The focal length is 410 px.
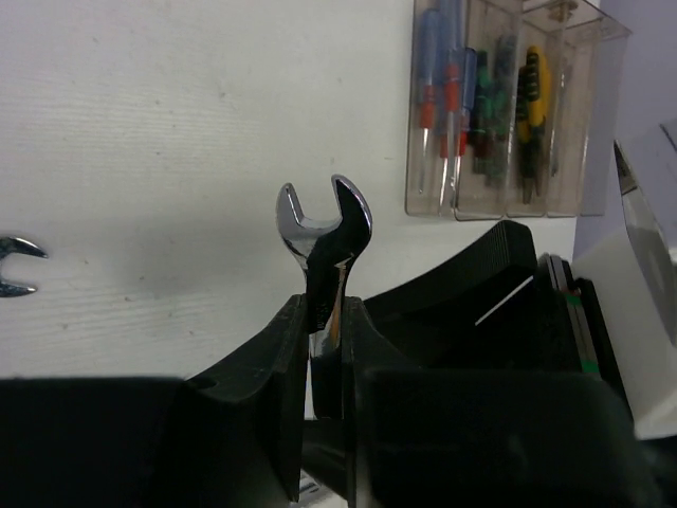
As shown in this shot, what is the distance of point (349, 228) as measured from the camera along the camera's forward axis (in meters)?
0.127

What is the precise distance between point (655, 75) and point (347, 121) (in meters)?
0.505

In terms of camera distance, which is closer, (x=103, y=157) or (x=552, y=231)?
(x=103, y=157)

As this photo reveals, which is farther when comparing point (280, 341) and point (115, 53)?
point (115, 53)

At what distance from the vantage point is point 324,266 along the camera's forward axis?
12.9 centimetres

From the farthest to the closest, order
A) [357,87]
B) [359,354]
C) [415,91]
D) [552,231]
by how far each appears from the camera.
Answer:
[552,231] > [415,91] > [357,87] > [359,354]

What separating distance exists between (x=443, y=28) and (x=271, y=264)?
0.261 metres

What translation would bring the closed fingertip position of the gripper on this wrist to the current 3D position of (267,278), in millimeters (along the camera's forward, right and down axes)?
(161, -47, 2)

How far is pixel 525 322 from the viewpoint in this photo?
0.137 m

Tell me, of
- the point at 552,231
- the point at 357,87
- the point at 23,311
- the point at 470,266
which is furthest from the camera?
the point at 552,231

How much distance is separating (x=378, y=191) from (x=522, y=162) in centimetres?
23.0

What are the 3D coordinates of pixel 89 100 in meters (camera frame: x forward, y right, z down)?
(0.230, -0.139, -0.087)

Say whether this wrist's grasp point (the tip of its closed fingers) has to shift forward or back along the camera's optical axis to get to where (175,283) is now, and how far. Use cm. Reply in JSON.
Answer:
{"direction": "forward", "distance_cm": 12.0}

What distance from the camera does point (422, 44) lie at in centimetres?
36.7

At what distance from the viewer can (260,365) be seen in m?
0.083

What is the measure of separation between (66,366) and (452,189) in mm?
356

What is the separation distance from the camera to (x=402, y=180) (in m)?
0.383

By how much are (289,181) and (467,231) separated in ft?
0.764

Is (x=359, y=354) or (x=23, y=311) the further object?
(x=23, y=311)

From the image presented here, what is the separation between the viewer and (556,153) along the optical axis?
1.760 feet

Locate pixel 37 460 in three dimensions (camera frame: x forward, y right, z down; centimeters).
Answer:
(2.9, -2.1, 1.5)

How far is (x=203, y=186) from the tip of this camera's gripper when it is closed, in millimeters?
161

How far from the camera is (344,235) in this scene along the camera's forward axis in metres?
0.127

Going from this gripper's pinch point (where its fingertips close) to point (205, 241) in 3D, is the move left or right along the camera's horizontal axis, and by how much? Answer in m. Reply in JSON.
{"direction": "left", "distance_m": 0.083}

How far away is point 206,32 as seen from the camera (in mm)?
263

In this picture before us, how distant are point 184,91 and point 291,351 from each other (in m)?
0.225

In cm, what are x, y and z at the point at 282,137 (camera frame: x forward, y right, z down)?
(30.4, -4.0, -8.7)
